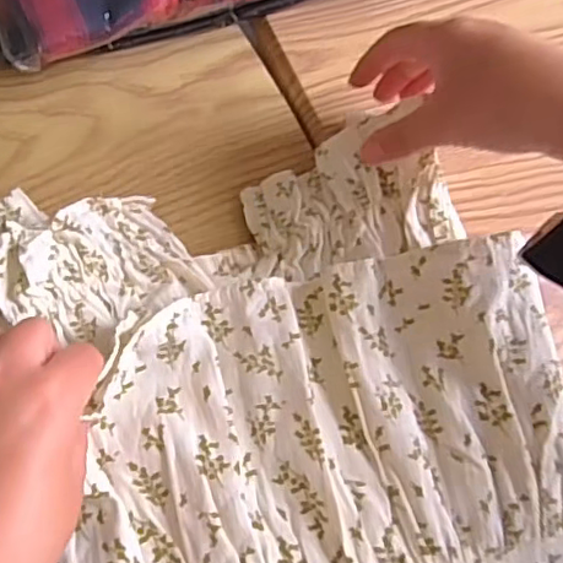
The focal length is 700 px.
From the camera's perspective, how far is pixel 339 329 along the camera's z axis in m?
0.360

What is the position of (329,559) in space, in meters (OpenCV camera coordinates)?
(0.019, 0.123, 0.331)

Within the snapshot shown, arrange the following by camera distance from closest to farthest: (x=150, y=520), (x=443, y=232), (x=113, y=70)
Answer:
1. (x=150, y=520)
2. (x=443, y=232)
3. (x=113, y=70)

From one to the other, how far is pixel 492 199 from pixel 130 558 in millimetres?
295

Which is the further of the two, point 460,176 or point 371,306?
point 460,176

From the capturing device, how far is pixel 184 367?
0.348 metres

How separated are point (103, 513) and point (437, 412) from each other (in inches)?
6.58

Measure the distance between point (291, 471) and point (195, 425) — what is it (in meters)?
0.049

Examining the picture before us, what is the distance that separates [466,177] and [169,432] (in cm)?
24.9

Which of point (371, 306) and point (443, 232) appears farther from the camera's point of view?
point (443, 232)

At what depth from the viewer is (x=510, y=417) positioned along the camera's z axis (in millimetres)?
369

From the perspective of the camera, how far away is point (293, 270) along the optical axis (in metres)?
0.397

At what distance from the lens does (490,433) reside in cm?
36.7

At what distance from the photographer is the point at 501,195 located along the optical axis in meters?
0.455

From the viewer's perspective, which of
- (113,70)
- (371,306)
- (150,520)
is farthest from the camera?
(113,70)

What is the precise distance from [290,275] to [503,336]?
10.9cm

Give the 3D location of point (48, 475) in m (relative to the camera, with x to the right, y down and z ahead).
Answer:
(-0.087, 0.072, 0.253)

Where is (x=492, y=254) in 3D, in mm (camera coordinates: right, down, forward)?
(101, -14, 375)

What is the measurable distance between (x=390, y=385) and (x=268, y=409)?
0.060 m

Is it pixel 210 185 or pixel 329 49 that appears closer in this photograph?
pixel 210 185

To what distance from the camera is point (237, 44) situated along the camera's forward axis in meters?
0.481

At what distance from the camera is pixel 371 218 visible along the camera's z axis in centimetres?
40.8

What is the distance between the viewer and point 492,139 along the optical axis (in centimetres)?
34.4
